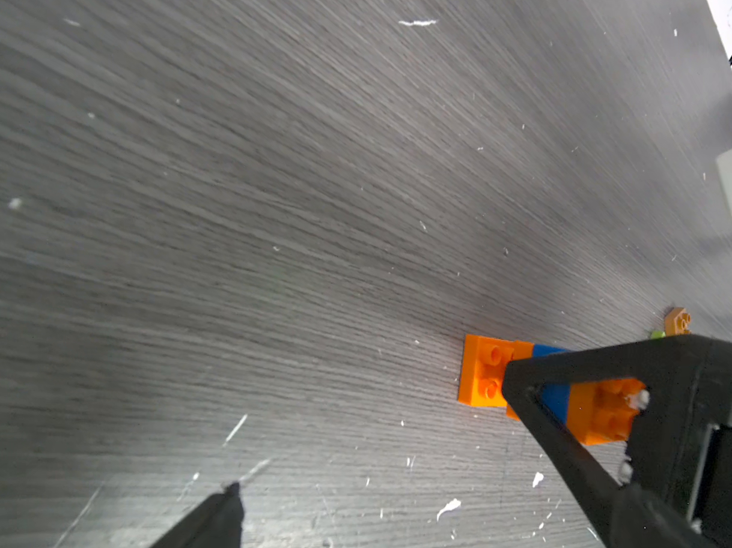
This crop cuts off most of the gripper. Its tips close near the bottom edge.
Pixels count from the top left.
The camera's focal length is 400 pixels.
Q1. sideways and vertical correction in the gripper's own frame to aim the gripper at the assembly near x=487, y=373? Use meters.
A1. right 0.035, then down 0.037

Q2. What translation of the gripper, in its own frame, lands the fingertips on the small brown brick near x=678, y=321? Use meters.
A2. right 0.253, then down 0.112, then forward 0.274

